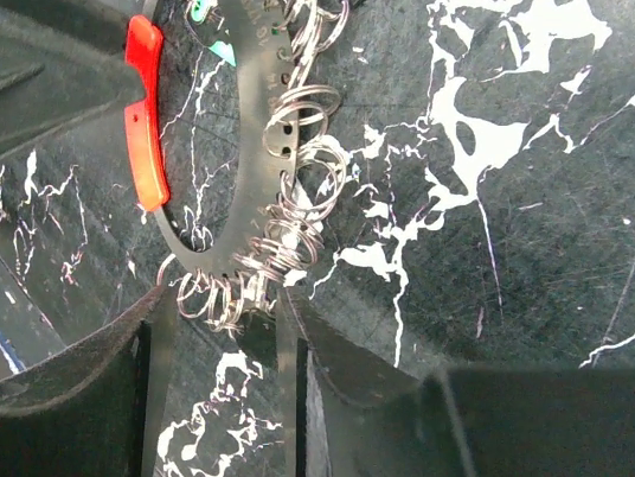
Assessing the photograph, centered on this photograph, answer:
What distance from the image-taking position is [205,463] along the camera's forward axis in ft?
0.827

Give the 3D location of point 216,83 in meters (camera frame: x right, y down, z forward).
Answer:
(-0.039, -0.059, 0.194)

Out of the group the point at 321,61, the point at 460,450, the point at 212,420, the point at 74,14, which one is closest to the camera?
the point at 460,450

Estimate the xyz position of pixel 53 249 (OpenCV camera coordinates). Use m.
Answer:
(-0.156, 0.007, 0.287)

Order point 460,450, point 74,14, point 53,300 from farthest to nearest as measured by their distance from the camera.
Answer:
point 53,300
point 74,14
point 460,450

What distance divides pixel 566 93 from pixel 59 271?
0.268 meters

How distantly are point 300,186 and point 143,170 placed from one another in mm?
80

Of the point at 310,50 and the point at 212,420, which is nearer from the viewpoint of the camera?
the point at 310,50

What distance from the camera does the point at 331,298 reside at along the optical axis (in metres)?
0.189

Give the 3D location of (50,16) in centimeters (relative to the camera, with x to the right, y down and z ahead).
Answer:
(-10.2, -8.5, 18.3)

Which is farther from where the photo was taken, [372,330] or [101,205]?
[101,205]

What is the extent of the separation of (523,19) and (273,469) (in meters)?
0.195

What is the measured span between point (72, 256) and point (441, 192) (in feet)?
0.697

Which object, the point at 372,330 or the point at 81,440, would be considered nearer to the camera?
the point at 81,440

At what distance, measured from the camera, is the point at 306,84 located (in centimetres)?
17.2

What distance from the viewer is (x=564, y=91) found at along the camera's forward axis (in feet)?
0.447

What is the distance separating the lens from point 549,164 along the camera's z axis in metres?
0.142

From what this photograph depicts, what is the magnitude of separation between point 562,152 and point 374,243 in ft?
0.198

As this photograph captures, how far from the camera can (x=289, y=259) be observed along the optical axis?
0.195 meters

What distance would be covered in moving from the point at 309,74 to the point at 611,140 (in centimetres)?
8.8

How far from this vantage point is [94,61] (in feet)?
0.530

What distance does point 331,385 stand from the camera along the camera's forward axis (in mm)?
75

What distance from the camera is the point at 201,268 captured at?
22.1 centimetres
